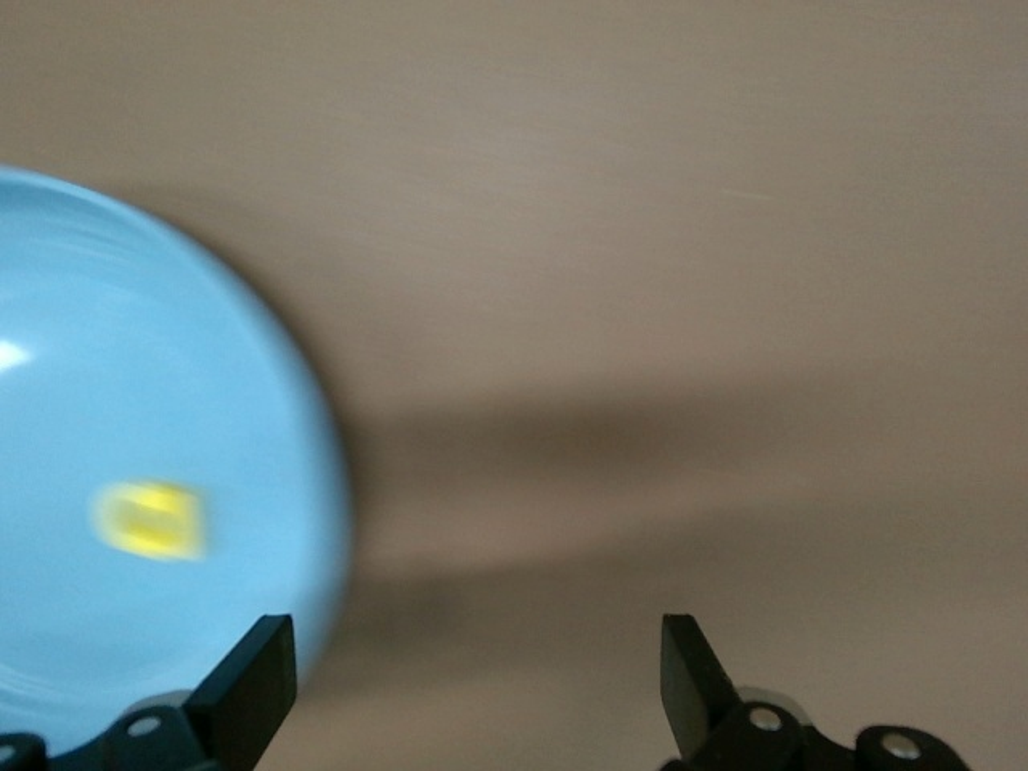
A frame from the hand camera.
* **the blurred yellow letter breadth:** 2.6 centimetres.
